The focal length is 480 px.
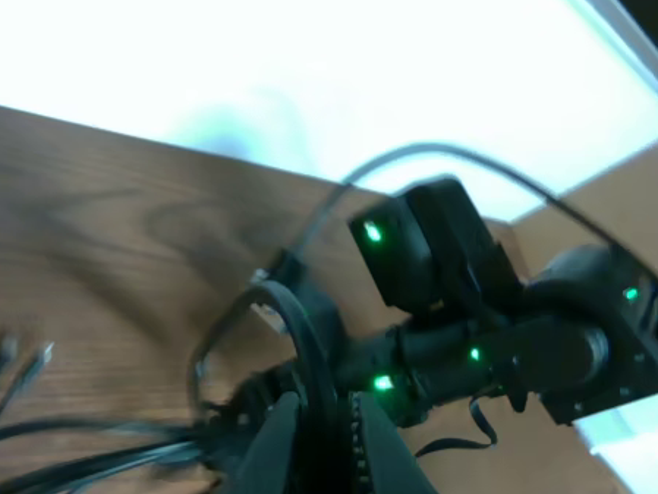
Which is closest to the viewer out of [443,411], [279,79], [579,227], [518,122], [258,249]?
[279,79]

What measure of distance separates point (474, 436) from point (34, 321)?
547mm

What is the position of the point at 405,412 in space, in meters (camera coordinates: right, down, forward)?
(0.045, 0.098, 0.280)

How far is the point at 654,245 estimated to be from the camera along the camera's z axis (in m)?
0.835

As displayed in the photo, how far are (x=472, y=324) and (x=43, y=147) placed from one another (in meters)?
0.403

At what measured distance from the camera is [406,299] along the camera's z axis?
27.6 centimetres

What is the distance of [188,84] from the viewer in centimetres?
46.5

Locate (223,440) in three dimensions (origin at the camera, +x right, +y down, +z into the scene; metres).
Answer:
(-0.066, 0.120, 0.294)

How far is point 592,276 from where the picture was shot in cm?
21.5

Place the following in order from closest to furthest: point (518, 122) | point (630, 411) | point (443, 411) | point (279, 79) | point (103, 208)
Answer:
point (630, 411), point (103, 208), point (279, 79), point (443, 411), point (518, 122)

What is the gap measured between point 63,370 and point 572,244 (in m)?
0.896

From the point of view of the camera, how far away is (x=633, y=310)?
20.9 cm

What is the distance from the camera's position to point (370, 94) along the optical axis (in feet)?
1.798

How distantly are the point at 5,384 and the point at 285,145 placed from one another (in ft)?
1.253

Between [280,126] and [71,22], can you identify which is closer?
[71,22]

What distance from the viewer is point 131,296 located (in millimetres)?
424

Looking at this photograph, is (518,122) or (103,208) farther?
(518,122)

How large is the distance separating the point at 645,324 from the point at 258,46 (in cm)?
38.5

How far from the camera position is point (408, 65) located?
0.522m

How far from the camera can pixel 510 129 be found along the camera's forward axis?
697 millimetres

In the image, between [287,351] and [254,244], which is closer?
[287,351]

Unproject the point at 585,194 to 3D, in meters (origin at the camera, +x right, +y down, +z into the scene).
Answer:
(0.500, -0.103, 0.923)

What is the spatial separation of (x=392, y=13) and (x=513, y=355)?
35.8 cm
